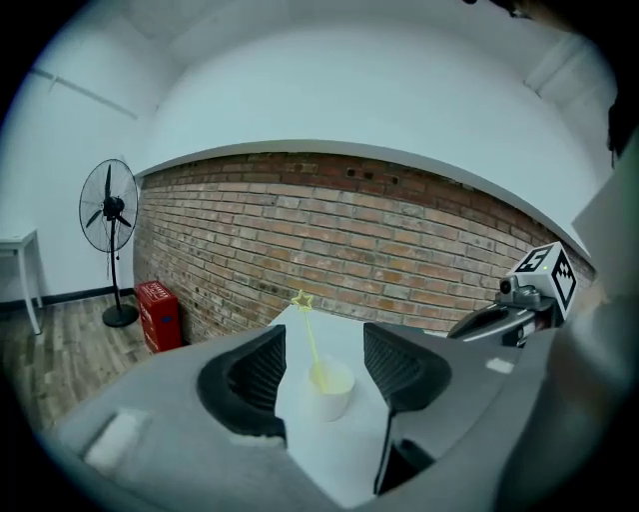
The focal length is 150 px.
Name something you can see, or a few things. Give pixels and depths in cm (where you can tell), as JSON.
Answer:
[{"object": "stick", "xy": [309, 335], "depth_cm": 45.5}, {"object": "cup", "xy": [332, 388]}]

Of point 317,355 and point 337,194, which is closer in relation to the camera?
point 317,355

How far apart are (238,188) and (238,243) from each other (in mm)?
298

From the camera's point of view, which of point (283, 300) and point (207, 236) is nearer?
point (283, 300)

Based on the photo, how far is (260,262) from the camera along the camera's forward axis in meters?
0.692

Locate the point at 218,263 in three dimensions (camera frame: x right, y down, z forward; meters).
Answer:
(-0.578, 0.054, 0.745)

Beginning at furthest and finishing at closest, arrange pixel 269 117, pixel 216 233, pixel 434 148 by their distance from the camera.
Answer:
pixel 216 233 > pixel 269 117 > pixel 434 148

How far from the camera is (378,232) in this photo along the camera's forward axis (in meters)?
0.593

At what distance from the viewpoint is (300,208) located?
650mm

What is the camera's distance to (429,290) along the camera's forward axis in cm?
55.5

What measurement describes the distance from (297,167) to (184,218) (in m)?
0.854

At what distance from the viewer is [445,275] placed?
54.0 centimetres

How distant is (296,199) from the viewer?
65.3 cm

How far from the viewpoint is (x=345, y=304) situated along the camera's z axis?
2.044ft

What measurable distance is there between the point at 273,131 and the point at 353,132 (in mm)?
336

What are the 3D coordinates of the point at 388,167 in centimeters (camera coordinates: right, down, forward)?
(29.2, -37.6, 57.2)

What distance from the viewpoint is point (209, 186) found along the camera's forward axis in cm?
75.4

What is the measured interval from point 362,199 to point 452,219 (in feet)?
1.355
